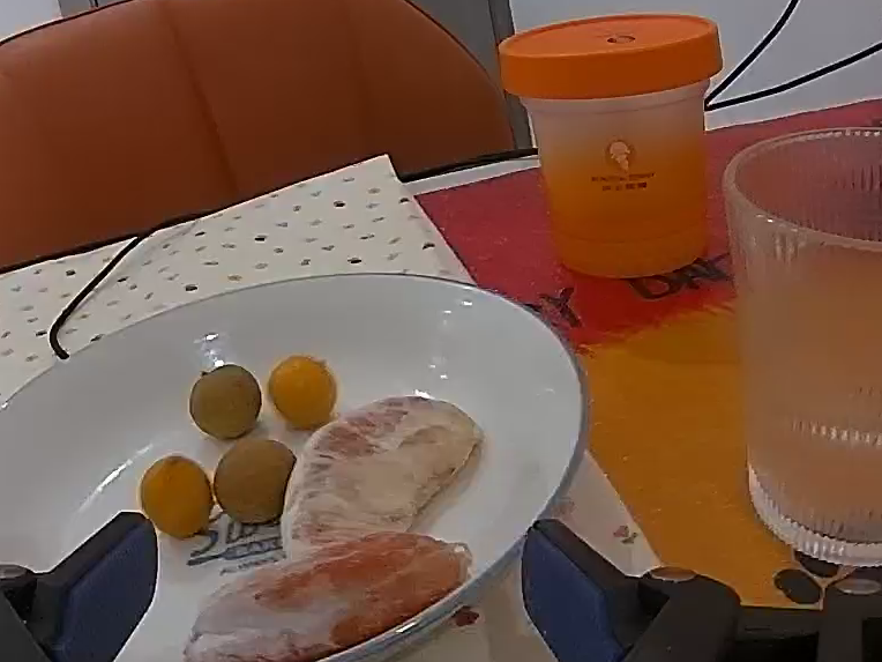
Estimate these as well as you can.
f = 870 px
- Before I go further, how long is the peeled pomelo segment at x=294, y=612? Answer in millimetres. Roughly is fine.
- about 70 millimeters
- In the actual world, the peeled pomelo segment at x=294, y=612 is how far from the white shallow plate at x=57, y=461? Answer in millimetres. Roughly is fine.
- about 147 millimeters
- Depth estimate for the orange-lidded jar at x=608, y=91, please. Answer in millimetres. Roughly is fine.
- about 333 millimeters
